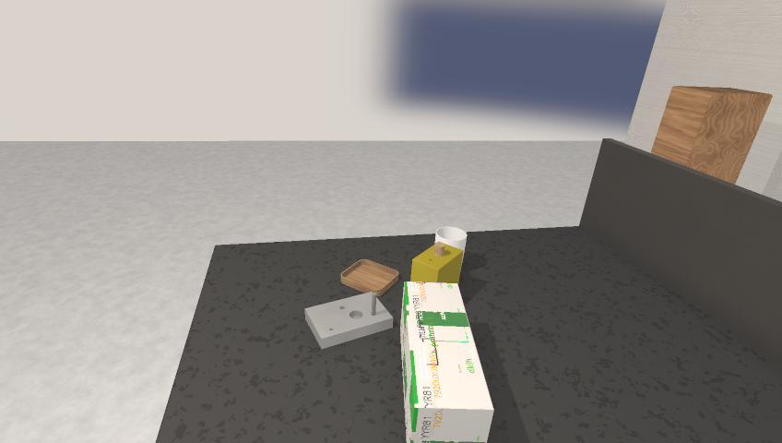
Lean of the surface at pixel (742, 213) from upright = 0°
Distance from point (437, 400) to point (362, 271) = 32 cm
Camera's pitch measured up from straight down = 65°
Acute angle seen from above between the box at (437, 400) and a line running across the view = 89°
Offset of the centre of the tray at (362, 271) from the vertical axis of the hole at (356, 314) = 11 cm
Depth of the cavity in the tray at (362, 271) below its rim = 1 cm
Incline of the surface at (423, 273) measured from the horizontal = 90°
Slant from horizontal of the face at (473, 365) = 0°
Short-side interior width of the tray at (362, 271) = 6 cm
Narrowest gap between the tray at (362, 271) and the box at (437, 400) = 8 cm
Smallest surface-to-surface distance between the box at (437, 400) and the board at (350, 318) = 1 cm
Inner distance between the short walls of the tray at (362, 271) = 7 cm
